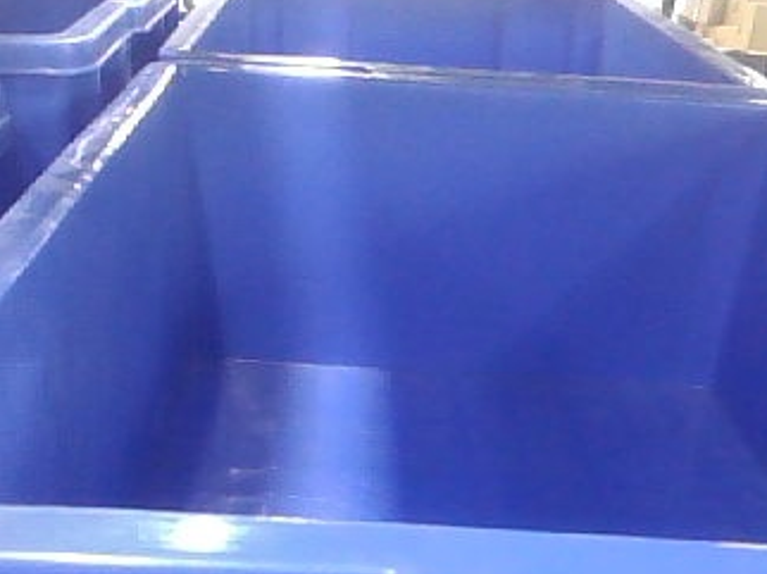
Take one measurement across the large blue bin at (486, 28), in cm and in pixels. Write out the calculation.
Actual span ≈ 34.8 cm
Opposite edges: (194, 11), (702, 41)
Apparent span = √((702 - 194)² + (41 - 11)²) = 509 px
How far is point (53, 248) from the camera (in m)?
0.372
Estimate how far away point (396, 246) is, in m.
0.662
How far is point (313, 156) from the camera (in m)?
0.643
